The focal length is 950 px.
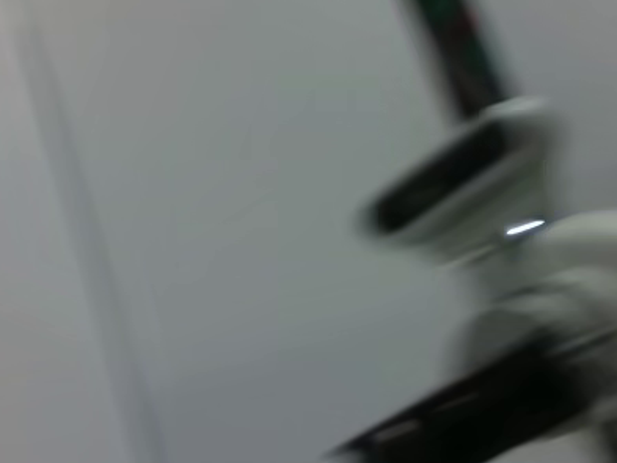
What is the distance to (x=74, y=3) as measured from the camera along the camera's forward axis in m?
1.000

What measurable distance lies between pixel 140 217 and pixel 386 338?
0.892ft

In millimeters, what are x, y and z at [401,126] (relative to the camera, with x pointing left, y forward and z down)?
(-84, 875, -96)

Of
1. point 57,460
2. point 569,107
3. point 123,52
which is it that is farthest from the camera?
point 569,107

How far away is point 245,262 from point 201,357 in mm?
97

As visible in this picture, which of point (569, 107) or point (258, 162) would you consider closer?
point (258, 162)

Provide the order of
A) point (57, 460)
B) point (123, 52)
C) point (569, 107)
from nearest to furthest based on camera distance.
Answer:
point (57, 460)
point (123, 52)
point (569, 107)

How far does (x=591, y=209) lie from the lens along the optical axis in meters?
1.421

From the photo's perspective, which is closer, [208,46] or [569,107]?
[208,46]

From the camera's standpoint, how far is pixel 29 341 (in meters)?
0.825

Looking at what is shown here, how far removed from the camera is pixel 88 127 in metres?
0.968

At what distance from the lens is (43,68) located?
99.8 centimetres

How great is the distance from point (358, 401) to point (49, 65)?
0.477 meters

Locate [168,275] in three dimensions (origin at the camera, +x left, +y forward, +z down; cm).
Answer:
(13.4, 91.1, 4.2)

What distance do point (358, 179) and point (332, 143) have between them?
0.044 metres

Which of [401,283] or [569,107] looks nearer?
[401,283]

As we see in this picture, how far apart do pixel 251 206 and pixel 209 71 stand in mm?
145

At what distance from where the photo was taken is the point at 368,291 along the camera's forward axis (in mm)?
857

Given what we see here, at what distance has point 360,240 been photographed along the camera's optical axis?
0.867 m

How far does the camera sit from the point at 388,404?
0.835 metres

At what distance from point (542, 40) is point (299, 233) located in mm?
755

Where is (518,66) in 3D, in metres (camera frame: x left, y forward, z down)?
(-0.321, 1.488, -0.253)

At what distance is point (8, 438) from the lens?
0.754m
